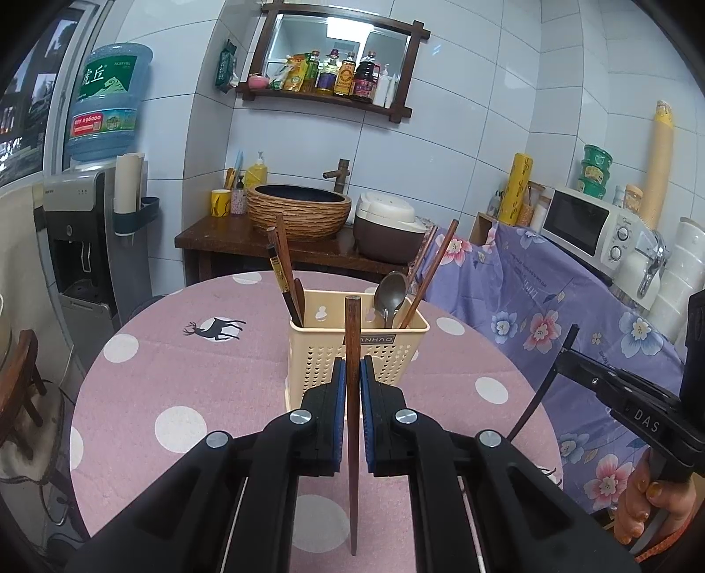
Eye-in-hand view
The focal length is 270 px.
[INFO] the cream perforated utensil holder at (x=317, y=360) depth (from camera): 10.1 in
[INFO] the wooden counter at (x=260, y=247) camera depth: 31.2 in
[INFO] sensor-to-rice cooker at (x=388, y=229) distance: 30.6 in
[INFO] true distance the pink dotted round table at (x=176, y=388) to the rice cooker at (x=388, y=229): 26.5 in
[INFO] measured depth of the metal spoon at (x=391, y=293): 11.6 in
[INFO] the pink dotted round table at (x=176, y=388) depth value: 11.6 in
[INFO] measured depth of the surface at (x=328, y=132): 40.5 in
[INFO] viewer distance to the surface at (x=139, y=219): 22.7 in
